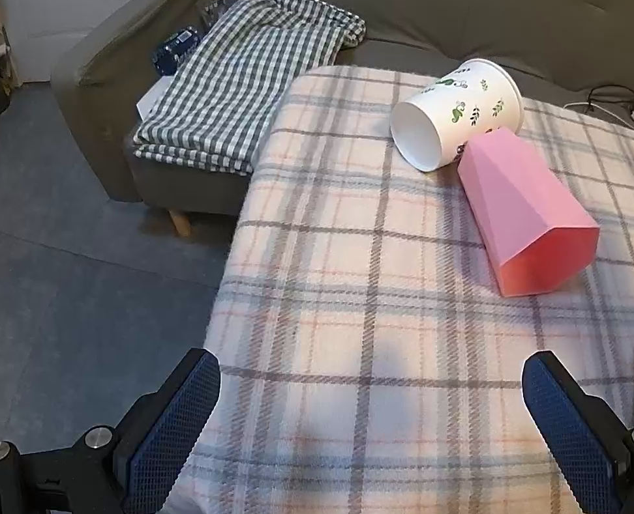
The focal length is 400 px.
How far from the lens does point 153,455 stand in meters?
0.07

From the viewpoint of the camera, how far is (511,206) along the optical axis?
19.5cm

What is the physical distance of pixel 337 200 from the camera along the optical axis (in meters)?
0.26

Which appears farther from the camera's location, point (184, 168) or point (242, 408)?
point (184, 168)

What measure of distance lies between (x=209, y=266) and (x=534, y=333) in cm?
72.6

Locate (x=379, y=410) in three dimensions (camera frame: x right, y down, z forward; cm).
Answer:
(2.8, 7.4, 18.0)

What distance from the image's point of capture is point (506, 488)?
0.504ft

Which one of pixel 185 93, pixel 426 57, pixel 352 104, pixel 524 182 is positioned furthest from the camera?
pixel 426 57

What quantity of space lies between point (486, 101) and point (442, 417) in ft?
0.67

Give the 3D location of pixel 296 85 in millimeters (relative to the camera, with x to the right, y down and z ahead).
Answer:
(-22, -154, 338)

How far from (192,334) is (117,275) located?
0.24 m

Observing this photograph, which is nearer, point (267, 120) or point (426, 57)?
point (267, 120)

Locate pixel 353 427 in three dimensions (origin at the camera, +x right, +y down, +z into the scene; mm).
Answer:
(15, 80, 175)

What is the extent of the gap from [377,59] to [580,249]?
714 mm

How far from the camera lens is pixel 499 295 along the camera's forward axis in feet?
0.72

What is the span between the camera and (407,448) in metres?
0.17

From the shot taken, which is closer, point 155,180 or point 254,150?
point 254,150

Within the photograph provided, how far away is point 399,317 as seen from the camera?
0.687 feet

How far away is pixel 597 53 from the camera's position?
70.0 cm

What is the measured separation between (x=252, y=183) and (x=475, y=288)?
159 millimetres

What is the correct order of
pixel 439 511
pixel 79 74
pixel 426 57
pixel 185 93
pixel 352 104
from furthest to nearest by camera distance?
pixel 426 57 → pixel 185 93 → pixel 79 74 → pixel 352 104 → pixel 439 511

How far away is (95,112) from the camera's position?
580mm

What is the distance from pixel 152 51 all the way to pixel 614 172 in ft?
2.59
